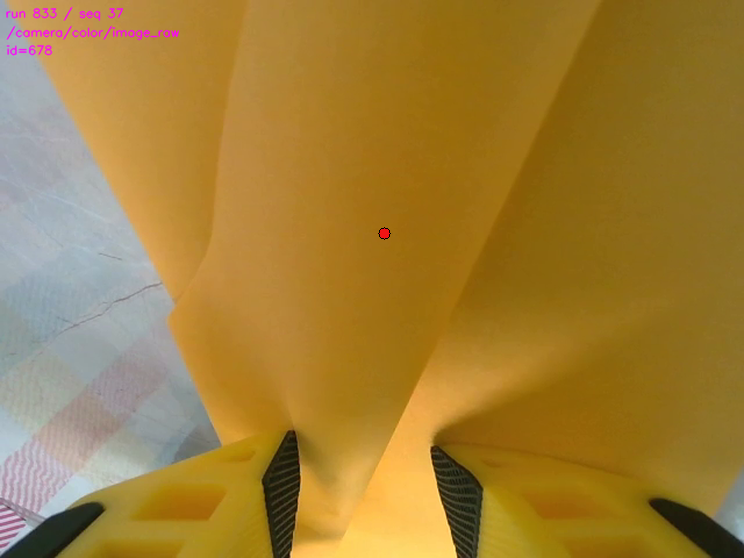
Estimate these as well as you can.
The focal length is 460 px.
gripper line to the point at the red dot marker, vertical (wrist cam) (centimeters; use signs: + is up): +5.1
